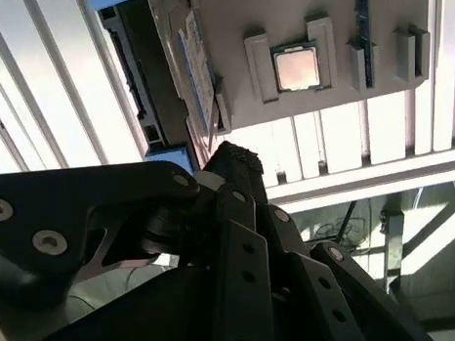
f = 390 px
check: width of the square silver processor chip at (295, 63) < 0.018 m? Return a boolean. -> false
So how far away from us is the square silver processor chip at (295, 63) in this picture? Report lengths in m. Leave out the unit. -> 0.299
